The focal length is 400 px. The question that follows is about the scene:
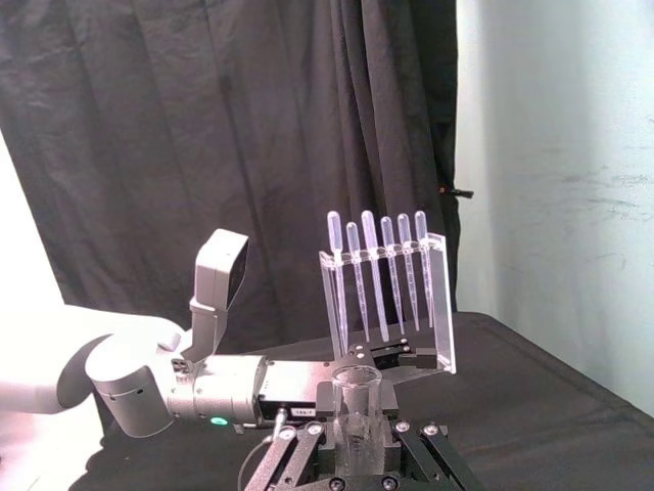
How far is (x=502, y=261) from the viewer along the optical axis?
3.792ft

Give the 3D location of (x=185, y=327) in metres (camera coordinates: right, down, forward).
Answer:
(-0.433, 0.225, 1.192)

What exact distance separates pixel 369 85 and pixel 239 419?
0.77m

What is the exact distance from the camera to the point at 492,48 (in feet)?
3.35

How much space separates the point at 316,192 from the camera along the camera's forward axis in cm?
113.4

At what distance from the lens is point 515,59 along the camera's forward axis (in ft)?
3.08

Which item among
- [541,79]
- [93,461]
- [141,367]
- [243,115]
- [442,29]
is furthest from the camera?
[243,115]

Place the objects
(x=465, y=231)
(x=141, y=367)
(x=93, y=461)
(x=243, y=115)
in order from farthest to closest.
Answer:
(x=465, y=231), (x=243, y=115), (x=93, y=461), (x=141, y=367)

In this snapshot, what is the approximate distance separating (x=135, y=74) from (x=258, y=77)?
324mm

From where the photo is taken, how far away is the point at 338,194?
1.08 metres

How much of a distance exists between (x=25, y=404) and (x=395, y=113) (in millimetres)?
746

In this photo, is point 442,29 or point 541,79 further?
point 442,29

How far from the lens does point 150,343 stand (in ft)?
1.15

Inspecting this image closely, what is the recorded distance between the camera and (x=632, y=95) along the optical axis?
2.189ft

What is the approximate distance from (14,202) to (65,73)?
37.0cm

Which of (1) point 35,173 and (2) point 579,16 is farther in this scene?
(1) point 35,173

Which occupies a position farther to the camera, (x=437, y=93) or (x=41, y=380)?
(x=437, y=93)

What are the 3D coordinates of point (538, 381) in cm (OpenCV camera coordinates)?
(26.1, 16.3, 50.5)

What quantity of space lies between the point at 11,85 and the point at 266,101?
0.66 m

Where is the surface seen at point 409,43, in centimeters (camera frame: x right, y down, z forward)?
(15.9, -42.6, 81.7)

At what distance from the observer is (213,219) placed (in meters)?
1.15

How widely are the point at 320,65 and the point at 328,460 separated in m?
1.07

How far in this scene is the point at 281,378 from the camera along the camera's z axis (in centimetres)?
34.0
